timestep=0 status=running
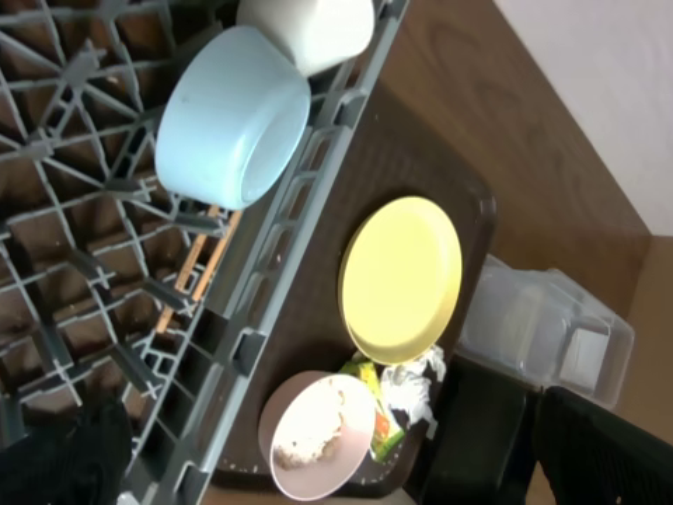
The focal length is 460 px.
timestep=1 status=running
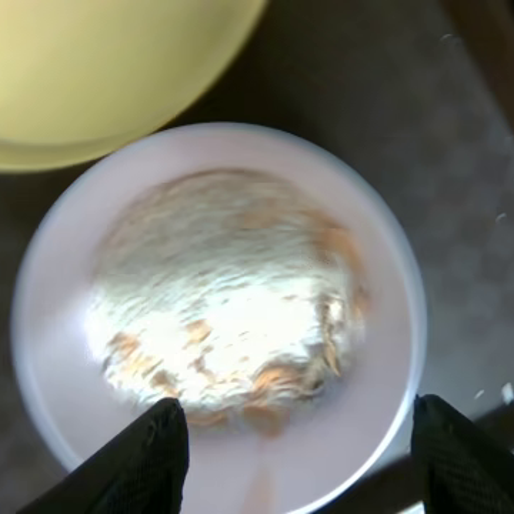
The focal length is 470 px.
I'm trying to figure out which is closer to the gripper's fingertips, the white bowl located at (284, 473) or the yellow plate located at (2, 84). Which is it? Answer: The white bowl.
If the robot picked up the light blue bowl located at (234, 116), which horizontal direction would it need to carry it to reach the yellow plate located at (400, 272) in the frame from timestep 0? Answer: Right.
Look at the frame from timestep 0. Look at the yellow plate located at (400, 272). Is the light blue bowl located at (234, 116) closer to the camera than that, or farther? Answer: Closer.
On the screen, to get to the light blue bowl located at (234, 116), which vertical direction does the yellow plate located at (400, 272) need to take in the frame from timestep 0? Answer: Up.
